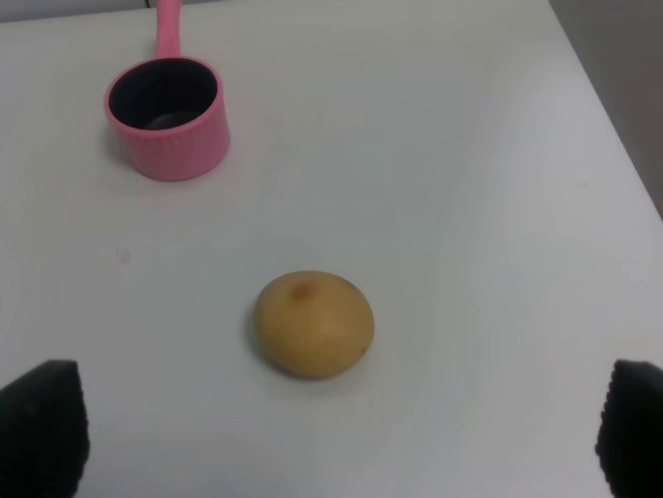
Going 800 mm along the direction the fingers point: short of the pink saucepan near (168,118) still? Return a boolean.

False

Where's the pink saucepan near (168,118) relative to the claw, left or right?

Left

